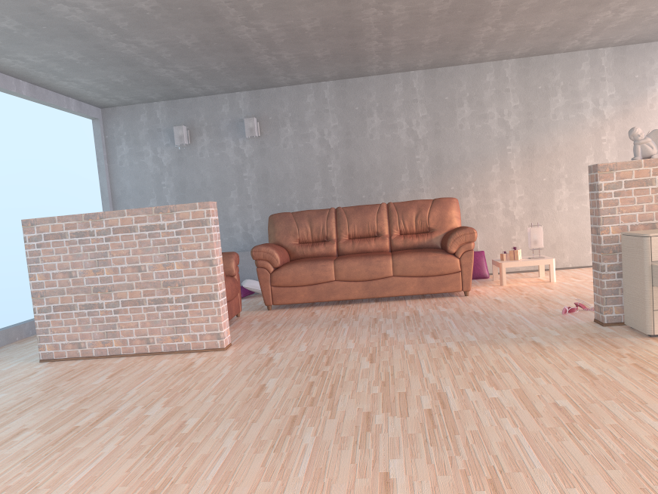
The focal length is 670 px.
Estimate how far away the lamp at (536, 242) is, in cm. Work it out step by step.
Edges: (535, 225), (537, 257)
Physical size ~ 33.9 cm
Size in pixels = sqrt((537 - 535)**2 + (257 - 225)**2) = 32 px
Depth = focal length * physical size / size in pixels = 670 * 33.9 / 32 = 709.8 cm
